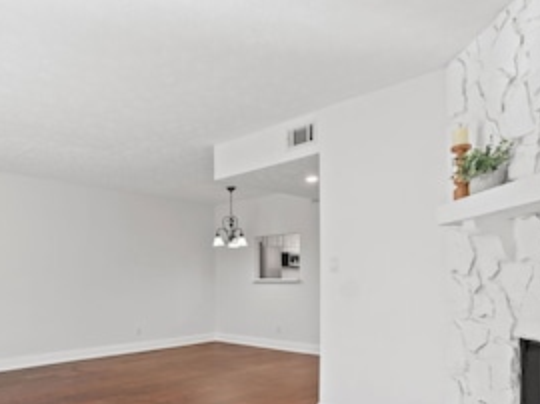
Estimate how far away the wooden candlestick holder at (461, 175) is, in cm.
272.7
